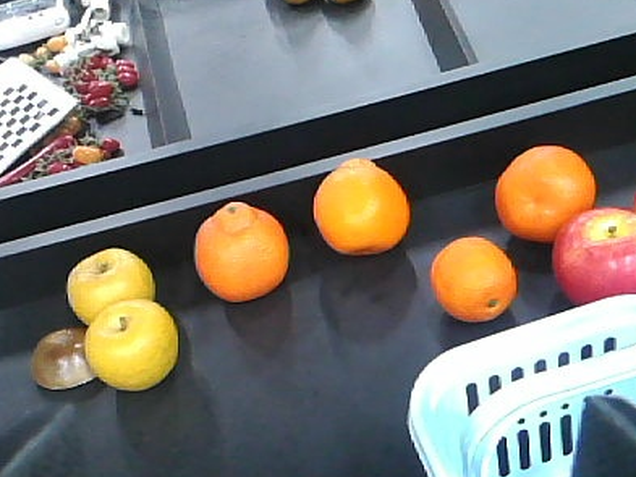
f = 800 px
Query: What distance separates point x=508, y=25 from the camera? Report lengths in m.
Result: It's about 1.095 metres away.
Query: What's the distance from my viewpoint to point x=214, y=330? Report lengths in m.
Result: The depth is 0.762 metres.
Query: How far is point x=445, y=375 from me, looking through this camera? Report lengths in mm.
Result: It's roughly 490 millimetres from the lens.
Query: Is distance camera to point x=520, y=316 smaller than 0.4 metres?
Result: no
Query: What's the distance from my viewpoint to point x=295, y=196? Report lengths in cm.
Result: Approximately 82.0 centimetres.
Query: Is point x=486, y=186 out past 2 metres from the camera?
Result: no
